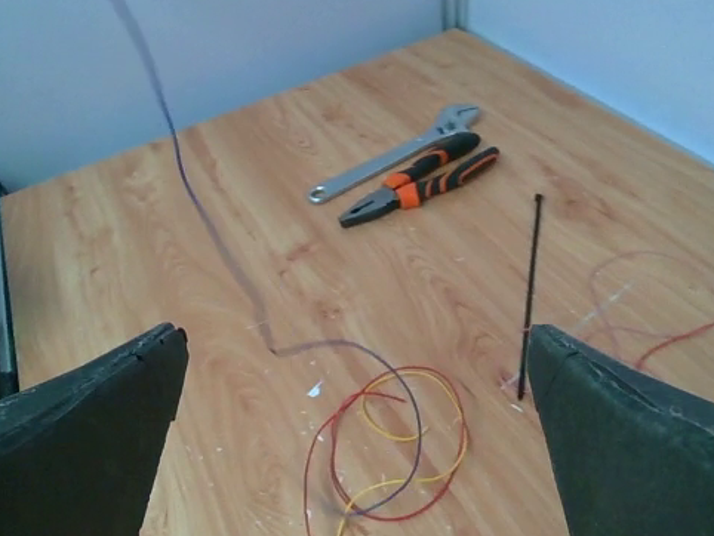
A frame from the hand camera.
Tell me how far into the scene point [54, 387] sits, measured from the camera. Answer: 101 mm.
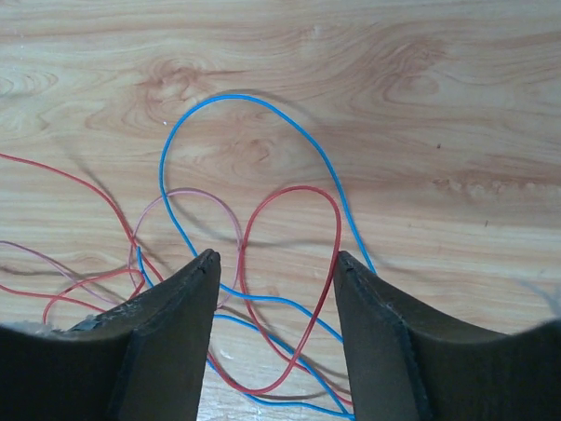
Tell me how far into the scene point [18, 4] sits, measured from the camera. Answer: 210 mm.
